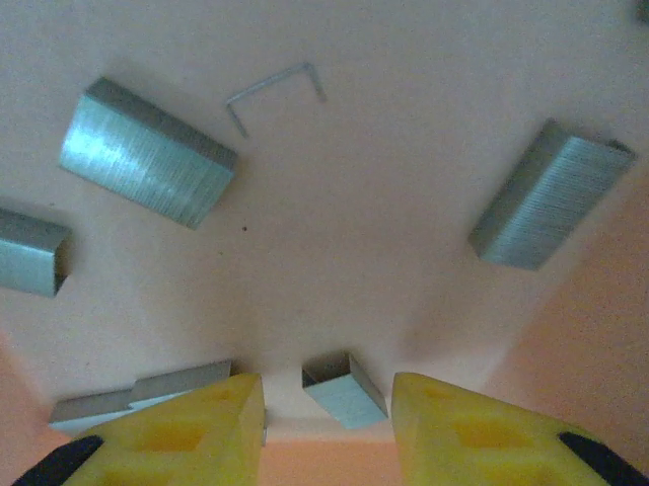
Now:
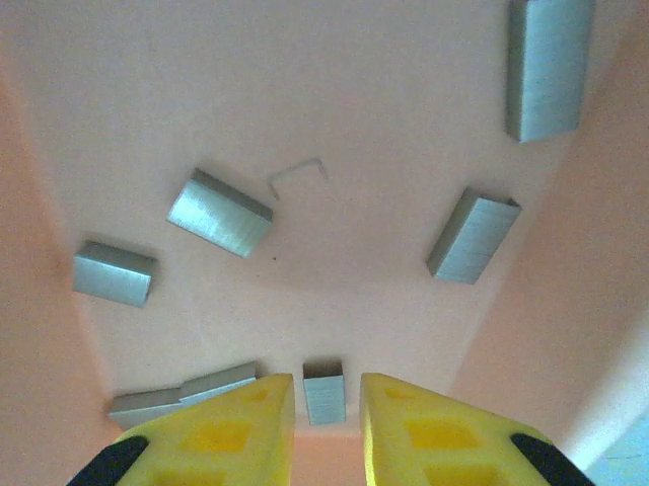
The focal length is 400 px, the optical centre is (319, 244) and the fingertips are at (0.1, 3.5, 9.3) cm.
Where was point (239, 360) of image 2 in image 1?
[209, 359]
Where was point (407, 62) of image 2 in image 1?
out of view
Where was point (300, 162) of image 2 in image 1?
[280, 71]
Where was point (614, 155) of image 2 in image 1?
out of view
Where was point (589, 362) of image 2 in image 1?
out of view
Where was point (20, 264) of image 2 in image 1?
out of view
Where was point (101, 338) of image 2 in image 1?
[13, 334]
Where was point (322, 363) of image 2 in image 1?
[325, 361]
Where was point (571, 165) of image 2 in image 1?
out of view
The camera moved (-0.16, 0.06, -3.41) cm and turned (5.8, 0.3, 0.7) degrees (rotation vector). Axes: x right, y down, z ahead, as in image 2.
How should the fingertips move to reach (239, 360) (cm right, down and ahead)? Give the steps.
Same point in image 1: (209, 359)
Lens distortion: small
Without the rotation = (209, 359) rotated by (-5.8, -0.3, -0.7) degrees = (205, 406)
Shift in y = 406 - 360 = 46 px
Pixels from centre = 406 - 244 = 162 px
Depth = (focal length * move down - pixels from centre * move ahead) / shift = (400 * 0.06 - 162 * (-3.41)) / 46 = (24 - (-552.42)) / 46 = 576.42 / 46 = 12.5 cm
Right of the camera = (x - centre x) * depth / focal length = (239 - 319) * 12.5 / 400 = -2.5 cm
Down from the camera = (y - centre y) * depth / focal length = (360 - 244) * 12.5 / 400 = 3.6 cm
Offset = (right, down, depth) - fingertips = (-2.5, 3.6, 12.5) - (0.1, 3.5, 9.3) = (-2.6, 0.1, 3.2) cm
Between the fingers? no
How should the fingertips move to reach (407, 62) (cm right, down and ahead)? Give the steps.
Same point in image 1: out of view, so can't triangulate
Depth ~ 7.7 cm
Right of the camera = (x - centre x) * depth / focal length = (407 - 319) * 7.7 / 400 = 1.7 cm
Down from the camera = (y - centre y) * depth / focal length = (62 - 244) * 7.7 / 400 = -3.5 cm
Offset = (right, down, depth) - fingertips = (1.7, -3.5, 7.7) - (0.1, 3.5, 9.3) = (1.6, -7.0, -1.6) cm
Between the fingers? no
